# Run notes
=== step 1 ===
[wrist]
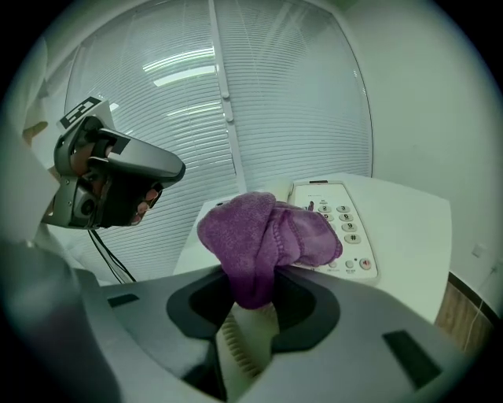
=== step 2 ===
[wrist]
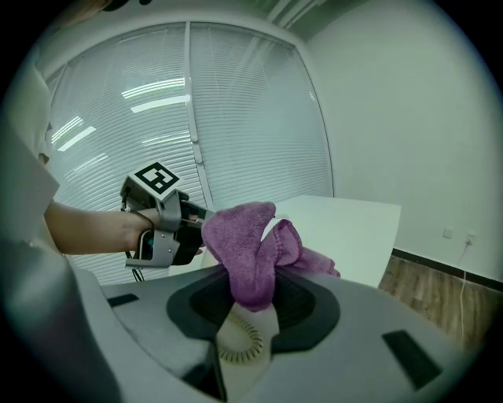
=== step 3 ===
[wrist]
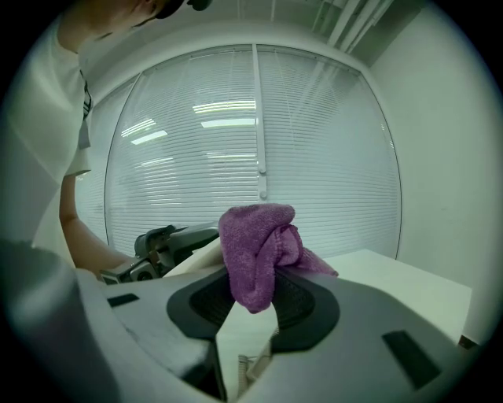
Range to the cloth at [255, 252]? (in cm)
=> About 8.8 cm
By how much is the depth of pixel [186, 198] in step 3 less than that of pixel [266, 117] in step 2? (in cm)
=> 14.3 cm
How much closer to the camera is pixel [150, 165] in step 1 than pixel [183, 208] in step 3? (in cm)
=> 45.0 cm
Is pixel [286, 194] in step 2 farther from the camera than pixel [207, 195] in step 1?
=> Yep
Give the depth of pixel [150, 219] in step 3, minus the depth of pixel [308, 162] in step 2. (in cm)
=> -34.3 cm
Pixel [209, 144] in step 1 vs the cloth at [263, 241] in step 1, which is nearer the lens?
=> The cloth at [263, 241] in step 1
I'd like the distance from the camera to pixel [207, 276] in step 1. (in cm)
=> About 7.2 cm
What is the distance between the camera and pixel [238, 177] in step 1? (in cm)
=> About 52.9 cm
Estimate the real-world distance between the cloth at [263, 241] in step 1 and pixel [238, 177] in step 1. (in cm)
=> About 46.5 cm
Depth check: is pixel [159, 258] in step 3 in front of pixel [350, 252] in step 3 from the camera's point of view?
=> Yep
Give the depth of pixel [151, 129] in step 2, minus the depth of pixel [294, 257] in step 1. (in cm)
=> 32.7 cm
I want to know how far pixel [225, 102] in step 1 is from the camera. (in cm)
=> About 40.9 cm
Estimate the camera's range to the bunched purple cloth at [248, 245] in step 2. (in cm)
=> About 9.2 cm
